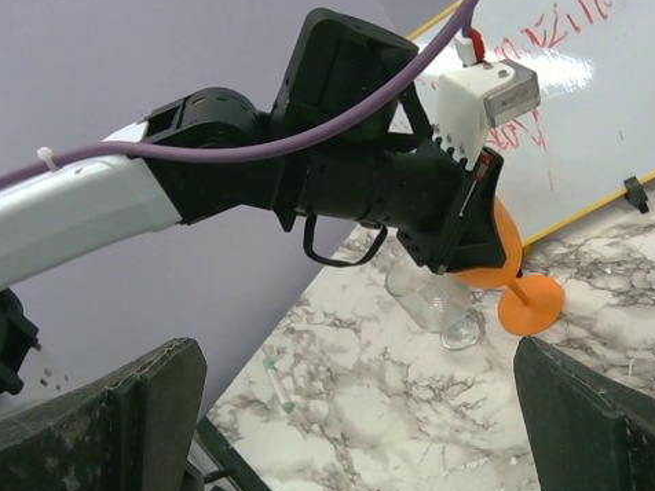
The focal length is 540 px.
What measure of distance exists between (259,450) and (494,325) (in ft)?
1.14

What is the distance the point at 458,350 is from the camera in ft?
1.96

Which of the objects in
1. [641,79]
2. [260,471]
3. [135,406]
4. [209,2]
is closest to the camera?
[135,406]

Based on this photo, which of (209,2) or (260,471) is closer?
(260,471)

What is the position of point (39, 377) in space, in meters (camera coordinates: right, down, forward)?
(-0.223, 0.103, 0.431)

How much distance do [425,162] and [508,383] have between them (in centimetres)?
27.1

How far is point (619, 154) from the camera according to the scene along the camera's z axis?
1.846 ft

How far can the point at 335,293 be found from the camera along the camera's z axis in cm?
83.1

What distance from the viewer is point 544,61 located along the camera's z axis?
58.5cm

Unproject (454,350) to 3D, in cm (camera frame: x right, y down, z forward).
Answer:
(14.6, 11.9, 60.0)

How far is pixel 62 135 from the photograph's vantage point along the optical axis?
737 mm

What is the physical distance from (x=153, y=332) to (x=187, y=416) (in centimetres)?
72.6

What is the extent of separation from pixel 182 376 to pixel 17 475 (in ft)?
0.20

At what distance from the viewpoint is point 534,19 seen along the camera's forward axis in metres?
0.58

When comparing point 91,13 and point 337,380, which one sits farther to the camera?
point 91,13

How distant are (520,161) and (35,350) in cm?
51.2

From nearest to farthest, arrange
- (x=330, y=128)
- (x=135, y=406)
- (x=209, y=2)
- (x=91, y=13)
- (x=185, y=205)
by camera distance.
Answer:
(x=135, y=406) < (x=330, y=128) < (x=185, y=205) < (x=91, y=13) < (x=209, y=2)

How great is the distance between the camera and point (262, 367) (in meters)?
0.82

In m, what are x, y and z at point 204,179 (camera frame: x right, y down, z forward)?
(-0.073, -0.039, 0.334)

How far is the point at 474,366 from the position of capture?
0.57 meters

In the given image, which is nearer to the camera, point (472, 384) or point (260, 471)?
point (472, 384)

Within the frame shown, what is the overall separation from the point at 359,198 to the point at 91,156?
0.547 feet

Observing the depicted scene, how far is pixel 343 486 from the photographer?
0.57 meters
